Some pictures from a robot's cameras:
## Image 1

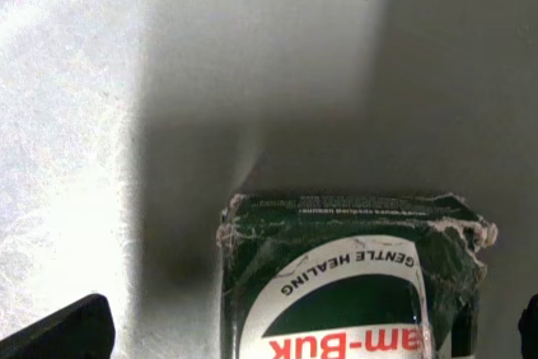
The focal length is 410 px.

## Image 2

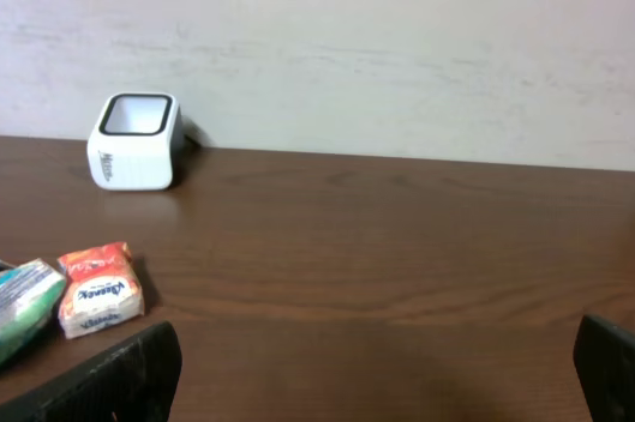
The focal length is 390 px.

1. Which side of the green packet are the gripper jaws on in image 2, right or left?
right
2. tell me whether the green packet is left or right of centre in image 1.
right
